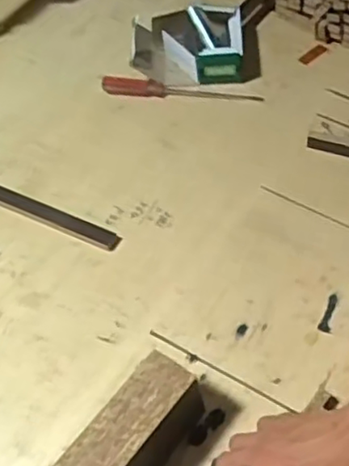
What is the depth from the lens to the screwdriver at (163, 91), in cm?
88.3
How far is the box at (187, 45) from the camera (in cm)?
90.8
